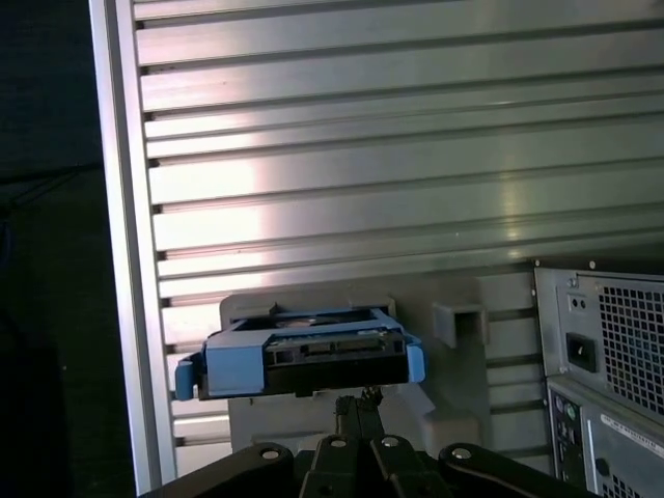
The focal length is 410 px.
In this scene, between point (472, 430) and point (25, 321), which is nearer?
point (472, 430)

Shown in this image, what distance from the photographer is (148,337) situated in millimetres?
345

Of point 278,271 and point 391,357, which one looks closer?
point 391,357

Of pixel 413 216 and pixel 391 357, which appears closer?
pixel 391 357

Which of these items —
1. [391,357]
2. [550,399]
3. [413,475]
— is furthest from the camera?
[550,399]

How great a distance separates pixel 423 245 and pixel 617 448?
191 mm

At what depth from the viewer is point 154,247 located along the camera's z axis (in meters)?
0.348

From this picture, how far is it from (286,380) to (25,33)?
1.457 metres

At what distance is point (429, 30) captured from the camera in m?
0.348

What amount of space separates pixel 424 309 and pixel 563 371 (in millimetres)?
122

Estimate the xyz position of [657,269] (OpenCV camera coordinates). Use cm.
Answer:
(17.6, 0.8, 22.0)

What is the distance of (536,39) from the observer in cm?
34.9

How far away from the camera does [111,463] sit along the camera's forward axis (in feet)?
3.720

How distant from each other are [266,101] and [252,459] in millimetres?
307

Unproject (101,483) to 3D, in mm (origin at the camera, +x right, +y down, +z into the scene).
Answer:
(-645, 643, 1132)

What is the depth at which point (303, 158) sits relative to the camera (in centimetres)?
34.8

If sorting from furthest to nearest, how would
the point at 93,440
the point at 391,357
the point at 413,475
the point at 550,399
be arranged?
the point at 93,440
the point at 550,399
the point at 391,357
the point at 413,475

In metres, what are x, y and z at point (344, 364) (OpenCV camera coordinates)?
(0.006, 0.052, 0.194)

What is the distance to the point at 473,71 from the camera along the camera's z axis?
349 millimetres

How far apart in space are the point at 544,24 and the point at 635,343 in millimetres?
271

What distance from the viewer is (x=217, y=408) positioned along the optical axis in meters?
0.346

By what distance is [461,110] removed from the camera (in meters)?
0.349

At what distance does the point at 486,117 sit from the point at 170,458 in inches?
15.55
